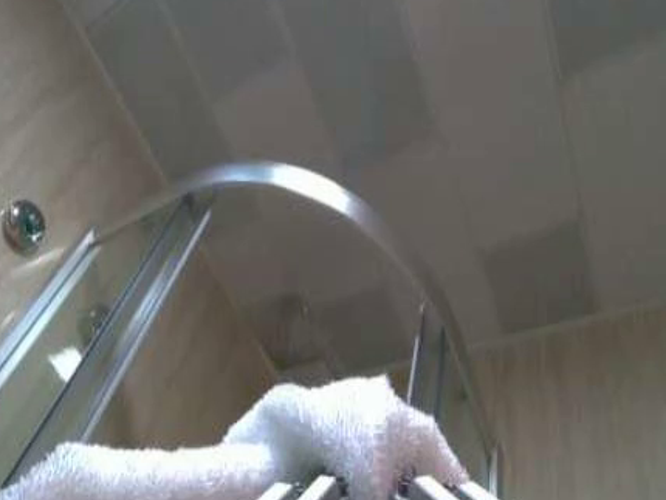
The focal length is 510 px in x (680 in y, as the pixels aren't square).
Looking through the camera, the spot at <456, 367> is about 1.30 m away.
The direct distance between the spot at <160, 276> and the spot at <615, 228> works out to 1.24 m.
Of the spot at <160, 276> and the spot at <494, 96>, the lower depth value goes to the spot at <160, 276>.
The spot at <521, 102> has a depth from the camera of 1.37 m.
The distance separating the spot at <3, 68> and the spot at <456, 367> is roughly 1.32 m.
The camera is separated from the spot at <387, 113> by 1.48 m.
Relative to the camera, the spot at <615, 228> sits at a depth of 1.45 m.
